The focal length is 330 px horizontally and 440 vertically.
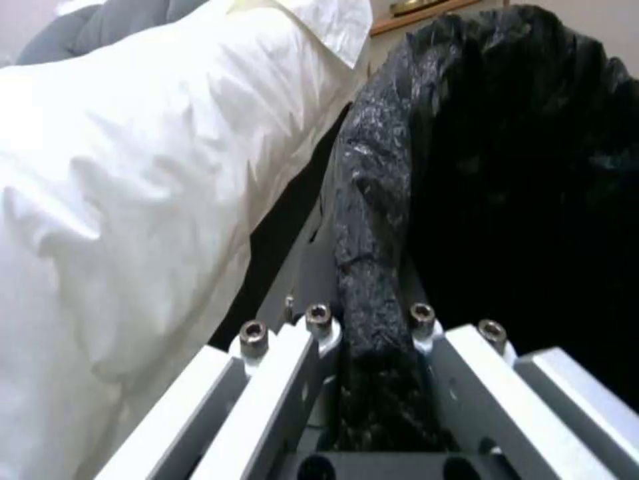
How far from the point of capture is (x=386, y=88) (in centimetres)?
13.5

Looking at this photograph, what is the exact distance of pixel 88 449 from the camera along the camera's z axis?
0.27 m

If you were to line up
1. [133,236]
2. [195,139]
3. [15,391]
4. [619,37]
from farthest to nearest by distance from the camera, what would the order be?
[619,37] → [195,139] → [133,236] → [15,391]

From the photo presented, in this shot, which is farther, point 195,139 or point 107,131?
point 195,139

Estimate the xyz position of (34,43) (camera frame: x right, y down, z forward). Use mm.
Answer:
(-1074, -553, 1224)

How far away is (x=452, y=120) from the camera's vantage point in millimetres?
160

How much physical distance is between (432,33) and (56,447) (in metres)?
0.33

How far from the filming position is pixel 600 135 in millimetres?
168

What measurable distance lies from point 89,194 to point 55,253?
4.7 centimetres

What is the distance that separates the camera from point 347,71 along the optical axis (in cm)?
78.9

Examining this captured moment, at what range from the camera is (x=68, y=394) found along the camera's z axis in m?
0.26

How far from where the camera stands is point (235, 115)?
450mm

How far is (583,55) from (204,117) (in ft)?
1.21

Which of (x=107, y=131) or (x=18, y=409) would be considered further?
(x=107, y=131)

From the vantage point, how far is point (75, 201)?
0.881 feet

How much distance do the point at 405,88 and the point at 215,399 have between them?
114 mm

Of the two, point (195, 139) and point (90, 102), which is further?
point (195, 139)

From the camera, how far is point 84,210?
272 mm

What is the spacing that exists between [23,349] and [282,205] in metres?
0.45

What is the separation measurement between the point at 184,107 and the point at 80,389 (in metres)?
0.24

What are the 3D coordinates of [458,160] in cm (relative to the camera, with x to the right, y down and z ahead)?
(7.6, -3.2, 17.6)

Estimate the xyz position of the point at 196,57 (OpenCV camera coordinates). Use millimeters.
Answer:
(-162, -180, 432)

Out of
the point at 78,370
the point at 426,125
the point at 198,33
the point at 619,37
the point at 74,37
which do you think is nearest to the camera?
the point at 426,125
